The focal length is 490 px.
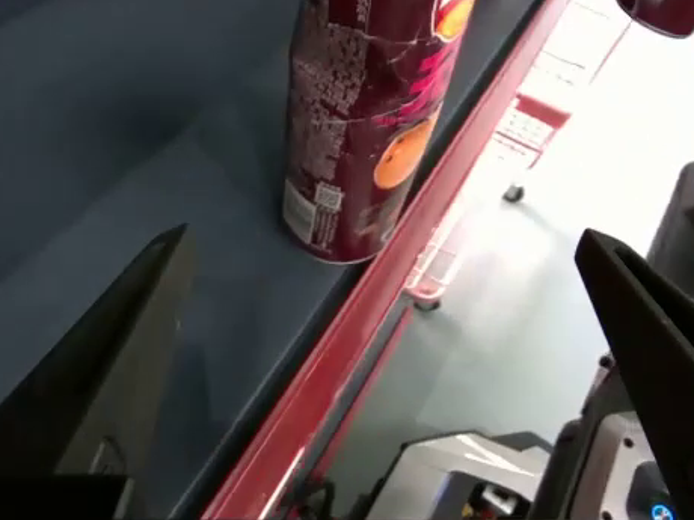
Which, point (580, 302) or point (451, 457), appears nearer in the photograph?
point (451, 457)

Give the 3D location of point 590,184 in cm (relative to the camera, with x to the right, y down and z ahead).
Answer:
(82.7, -25.6, 166.7)

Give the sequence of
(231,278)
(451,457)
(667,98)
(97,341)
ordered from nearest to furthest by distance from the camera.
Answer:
(97,341) → (231,278) → (451,457) → (667,98)

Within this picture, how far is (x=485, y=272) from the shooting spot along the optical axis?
4.774 feet

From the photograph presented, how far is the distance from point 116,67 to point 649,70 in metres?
2.166

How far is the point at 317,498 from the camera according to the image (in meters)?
1.015

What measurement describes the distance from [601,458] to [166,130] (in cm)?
38.4

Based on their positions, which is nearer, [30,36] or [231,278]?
[231,278]

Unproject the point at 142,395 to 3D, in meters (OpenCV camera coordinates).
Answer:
(-0.039, 0.026, 0.093)

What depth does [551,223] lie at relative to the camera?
1579 millimetres

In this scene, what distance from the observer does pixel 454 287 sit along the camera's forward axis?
1.415 metres

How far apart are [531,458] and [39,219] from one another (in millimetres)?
980

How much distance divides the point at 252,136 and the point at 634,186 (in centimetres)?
172.1

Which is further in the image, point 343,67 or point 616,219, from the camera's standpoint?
point 616,219

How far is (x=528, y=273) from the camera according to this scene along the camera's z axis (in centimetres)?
148.0

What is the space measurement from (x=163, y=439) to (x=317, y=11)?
7.33 inches

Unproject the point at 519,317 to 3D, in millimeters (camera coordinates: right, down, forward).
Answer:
(493, 165, 1404)

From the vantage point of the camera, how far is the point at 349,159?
21.5cm

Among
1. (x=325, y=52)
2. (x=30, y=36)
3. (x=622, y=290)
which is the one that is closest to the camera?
(x=622, y=290)

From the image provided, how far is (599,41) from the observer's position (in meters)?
0.946

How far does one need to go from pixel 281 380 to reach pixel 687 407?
0.591ft

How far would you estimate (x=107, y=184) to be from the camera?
0.284 metres

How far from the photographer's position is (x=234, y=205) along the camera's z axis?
286mm
